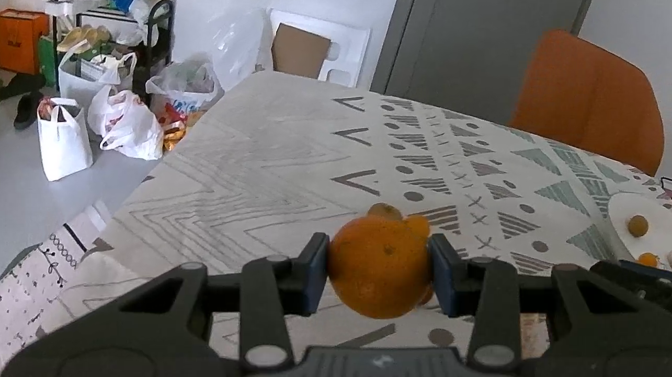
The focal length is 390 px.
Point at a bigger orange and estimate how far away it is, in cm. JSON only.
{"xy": [377, 259], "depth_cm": 12.9}
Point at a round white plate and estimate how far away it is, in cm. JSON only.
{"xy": [668, 234], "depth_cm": 40.5}
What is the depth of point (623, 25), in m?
1.357
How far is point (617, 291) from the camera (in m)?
0.078
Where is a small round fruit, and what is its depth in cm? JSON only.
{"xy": [639, 226], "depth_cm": 40.0}
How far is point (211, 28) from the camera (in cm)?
152.7
